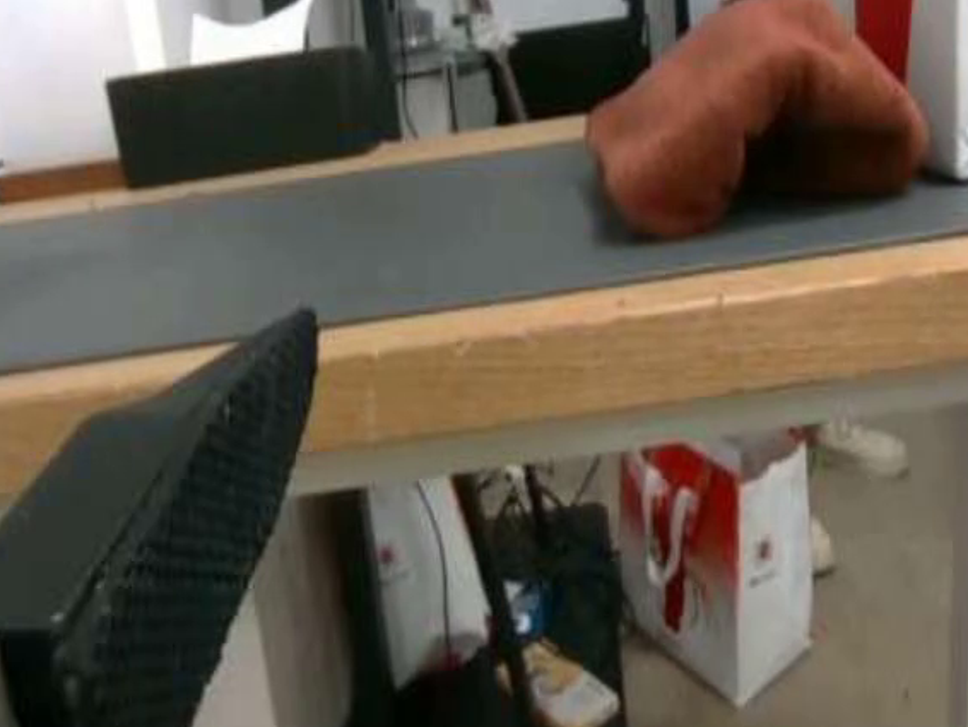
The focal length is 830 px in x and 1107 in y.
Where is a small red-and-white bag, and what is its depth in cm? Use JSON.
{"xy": [712, 558], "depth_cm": 131.8}
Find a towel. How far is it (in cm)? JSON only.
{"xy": [756, 129], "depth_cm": 32.9}
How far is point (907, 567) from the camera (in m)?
1.562
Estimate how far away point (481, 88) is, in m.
2.499
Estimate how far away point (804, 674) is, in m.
1.363
